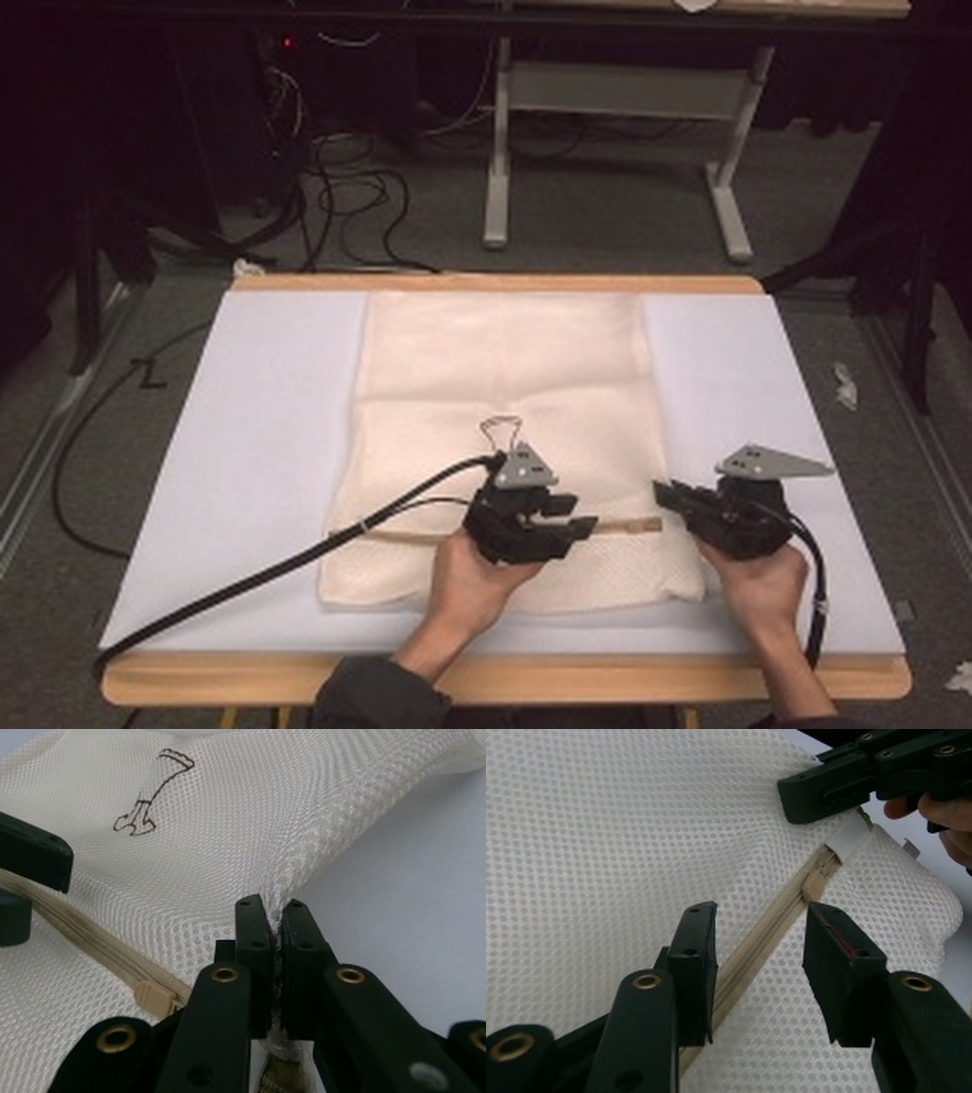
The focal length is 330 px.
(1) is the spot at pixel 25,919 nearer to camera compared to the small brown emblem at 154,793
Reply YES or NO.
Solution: YES
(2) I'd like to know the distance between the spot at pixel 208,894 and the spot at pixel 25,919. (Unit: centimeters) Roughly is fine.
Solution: 8 cm
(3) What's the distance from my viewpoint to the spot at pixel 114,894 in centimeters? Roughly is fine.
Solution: 17 cm
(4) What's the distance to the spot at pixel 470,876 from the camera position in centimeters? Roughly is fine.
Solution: 18 cm
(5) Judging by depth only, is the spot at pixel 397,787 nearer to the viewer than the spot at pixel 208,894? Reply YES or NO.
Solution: YES
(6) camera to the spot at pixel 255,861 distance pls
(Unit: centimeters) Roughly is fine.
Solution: 18 cm
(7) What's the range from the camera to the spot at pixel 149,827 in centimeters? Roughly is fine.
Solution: 23 cm
